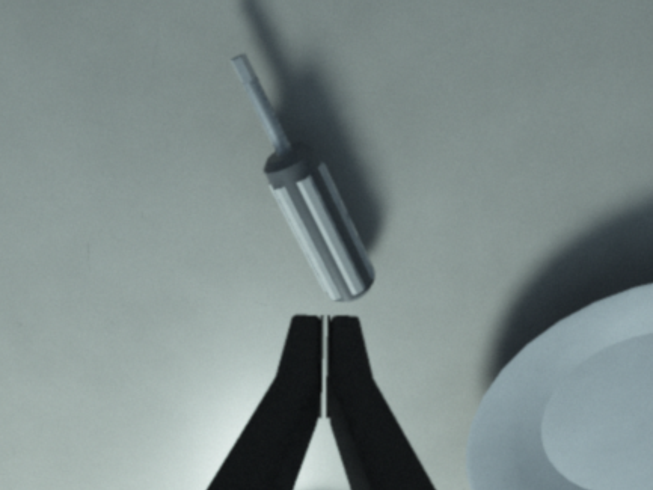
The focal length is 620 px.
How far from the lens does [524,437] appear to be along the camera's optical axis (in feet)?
1.058

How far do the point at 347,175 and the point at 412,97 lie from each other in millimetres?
43

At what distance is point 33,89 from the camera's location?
0.821 ft

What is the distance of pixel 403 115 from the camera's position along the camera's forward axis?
251 millimetres

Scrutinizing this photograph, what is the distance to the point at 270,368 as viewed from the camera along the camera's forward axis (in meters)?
0.316

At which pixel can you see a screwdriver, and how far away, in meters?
(309, 202), 0.245 meters

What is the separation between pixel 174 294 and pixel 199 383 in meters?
0.055

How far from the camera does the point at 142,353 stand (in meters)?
0.313

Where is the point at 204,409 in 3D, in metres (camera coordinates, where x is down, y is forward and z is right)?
(0.086, 0.330, -0.064)

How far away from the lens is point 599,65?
240 millimetres

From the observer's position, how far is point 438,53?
239 millimetres

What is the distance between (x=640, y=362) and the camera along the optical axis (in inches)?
11.93

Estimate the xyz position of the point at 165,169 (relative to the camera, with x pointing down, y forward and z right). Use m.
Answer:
(-0.033, 0.265, -0.070)
